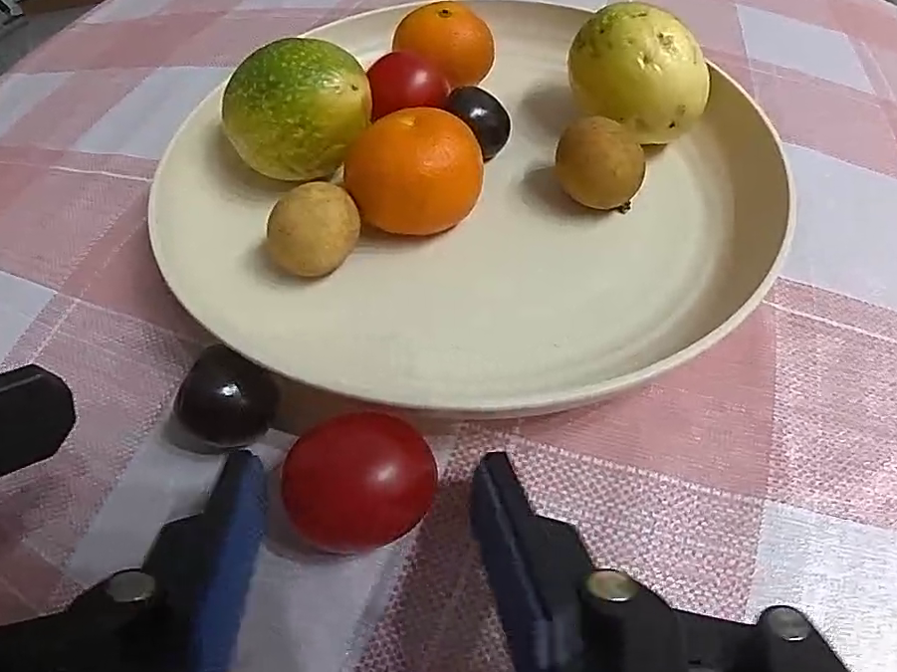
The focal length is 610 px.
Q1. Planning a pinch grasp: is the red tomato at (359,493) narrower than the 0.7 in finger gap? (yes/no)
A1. No.

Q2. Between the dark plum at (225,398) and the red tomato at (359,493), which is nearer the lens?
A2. Closer: the red tomato

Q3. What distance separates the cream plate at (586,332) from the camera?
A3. Looks like 15.2 cm.

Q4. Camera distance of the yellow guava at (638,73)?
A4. Roughly 16.2 cm.

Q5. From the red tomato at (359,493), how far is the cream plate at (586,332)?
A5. 7.6 cm or so.

